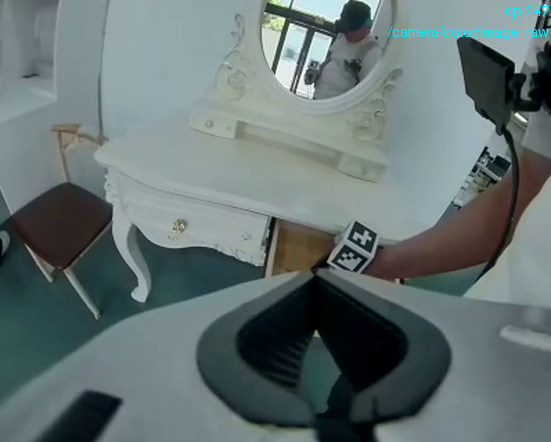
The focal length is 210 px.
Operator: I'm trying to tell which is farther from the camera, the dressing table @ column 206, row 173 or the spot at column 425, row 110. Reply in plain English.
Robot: That's the spot at column 425, row 110.
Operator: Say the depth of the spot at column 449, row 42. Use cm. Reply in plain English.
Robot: About 41.5 cm from the camera.
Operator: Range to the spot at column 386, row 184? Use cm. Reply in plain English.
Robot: I'd say 73.5 cm.
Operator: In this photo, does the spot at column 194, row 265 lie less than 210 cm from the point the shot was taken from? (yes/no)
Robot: yes
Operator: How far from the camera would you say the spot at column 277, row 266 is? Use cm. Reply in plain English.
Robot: Approximately 53.3 cm.
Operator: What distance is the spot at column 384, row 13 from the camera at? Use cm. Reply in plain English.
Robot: The depth is 42.9 cm.
